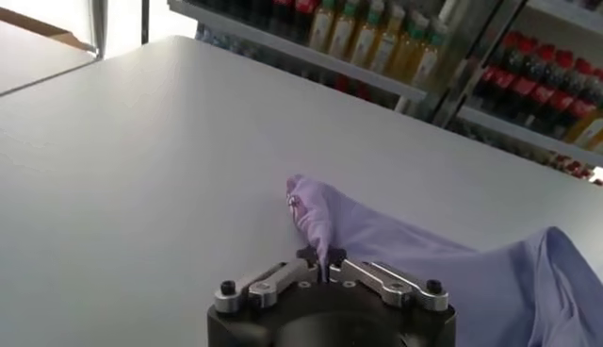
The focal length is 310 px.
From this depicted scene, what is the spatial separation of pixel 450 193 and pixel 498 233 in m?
0.069

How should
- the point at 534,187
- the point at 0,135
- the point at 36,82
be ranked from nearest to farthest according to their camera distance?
1. the point at 0,135
2. the point at 36,82
3. the point at 534,187

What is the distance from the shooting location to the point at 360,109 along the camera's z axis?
51.5 cm

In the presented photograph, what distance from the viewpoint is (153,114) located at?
322mm

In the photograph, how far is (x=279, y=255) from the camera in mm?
234

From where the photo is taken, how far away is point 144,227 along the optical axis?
214 millimetres

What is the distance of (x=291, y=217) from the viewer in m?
0.269

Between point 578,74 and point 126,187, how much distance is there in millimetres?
1302

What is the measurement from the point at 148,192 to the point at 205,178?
0.160ft

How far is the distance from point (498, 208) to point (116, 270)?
0.430 m

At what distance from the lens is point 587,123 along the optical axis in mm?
1051

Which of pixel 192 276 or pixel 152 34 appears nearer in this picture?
pixel 192 276

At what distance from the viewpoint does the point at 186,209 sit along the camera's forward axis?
9.40 inches

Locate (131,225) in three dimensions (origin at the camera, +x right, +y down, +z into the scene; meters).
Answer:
(-0.117, 0.032, 0.212)

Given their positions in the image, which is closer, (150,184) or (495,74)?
(150,184)

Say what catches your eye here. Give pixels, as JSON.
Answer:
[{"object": "T-shirt", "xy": [424, 273]}]

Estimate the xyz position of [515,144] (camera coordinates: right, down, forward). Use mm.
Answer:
(910, -144, 1310)

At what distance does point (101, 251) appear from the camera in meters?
0.192
